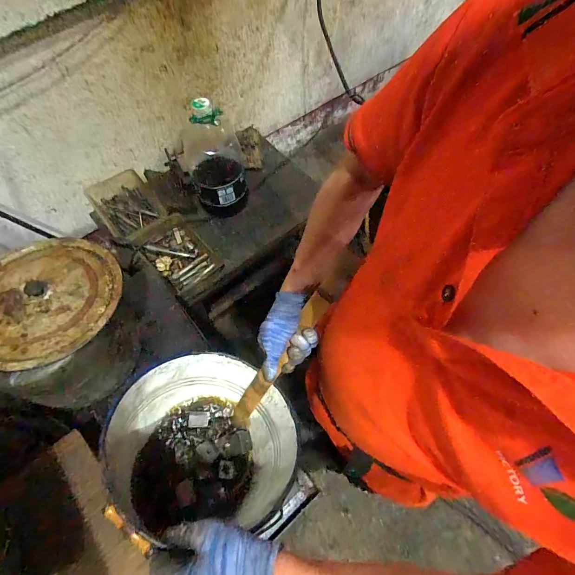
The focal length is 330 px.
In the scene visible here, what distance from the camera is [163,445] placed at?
20.58 inches

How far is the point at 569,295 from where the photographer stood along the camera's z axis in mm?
164

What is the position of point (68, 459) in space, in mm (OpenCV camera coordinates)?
(-376, 296, 560)

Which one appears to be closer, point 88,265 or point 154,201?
point 88,265

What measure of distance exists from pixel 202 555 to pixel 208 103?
917mm

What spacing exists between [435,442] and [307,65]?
1.782 meters

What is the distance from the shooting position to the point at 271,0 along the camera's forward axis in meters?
1.216

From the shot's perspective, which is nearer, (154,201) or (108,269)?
(108,269)

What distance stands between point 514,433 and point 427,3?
2.306 m

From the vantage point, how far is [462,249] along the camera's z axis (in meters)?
0.206

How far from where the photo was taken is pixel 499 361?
16.9 cm

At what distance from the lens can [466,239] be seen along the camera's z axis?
0.670 feet

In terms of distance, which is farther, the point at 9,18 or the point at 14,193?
the point at 14,193

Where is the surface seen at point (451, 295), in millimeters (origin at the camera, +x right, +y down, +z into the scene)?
(107, 5, 212)

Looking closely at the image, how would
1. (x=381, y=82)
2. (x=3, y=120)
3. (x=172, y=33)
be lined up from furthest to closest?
1. (x=381, y=82)
2. (x=172, y=33)
3. (x=3, y=120)

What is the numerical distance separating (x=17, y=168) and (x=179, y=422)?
1.036 meters

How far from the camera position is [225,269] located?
106.5cm

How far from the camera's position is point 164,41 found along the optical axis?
105.3 centimetres

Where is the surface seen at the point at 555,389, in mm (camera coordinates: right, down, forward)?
(126, 48, 153)

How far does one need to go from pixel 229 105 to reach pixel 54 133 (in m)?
0.650

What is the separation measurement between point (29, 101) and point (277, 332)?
1.034 metres

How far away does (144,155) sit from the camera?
1289 mm

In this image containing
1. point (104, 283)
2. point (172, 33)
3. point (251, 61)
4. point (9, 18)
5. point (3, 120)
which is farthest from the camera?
point (251, 61)
